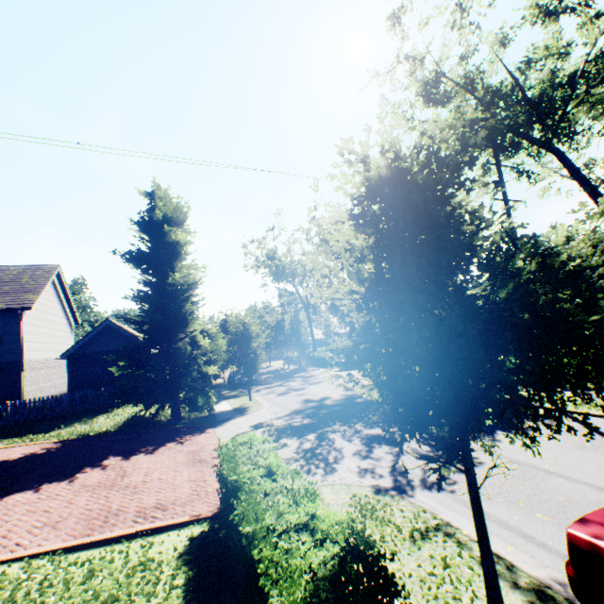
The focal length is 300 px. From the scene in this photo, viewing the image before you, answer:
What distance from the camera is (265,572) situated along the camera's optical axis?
11.4 ft

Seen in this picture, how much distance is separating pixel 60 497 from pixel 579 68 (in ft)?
84.4

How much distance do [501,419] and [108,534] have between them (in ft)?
27.0

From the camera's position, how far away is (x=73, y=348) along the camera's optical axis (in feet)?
67.1

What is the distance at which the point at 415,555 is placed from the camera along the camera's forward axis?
532cm

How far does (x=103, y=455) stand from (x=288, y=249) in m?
36.7

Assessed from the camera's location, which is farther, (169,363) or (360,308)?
(169,363)

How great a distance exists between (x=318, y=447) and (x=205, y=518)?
16.1 ft

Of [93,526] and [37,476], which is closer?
[93,526]

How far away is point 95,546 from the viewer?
21.2 feet

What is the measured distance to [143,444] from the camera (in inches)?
525

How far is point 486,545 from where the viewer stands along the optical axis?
4.18m

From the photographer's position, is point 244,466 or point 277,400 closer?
point 244,466

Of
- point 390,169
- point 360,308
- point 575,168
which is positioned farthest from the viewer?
point 575,168

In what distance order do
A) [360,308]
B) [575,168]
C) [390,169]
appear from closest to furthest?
[360,308] → [390,169] → [575,168]

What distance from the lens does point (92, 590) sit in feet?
16.6

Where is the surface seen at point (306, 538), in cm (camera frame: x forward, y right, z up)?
(377, 5, -295)

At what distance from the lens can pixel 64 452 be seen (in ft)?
41.1

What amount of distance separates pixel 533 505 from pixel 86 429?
19731mm

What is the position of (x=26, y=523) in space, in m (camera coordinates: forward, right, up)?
(7.26, -6.61, -5.32)

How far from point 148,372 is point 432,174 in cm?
1650

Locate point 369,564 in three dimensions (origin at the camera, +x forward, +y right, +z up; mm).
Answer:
(3129, 699, -2723)

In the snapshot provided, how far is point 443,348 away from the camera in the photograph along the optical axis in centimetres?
459
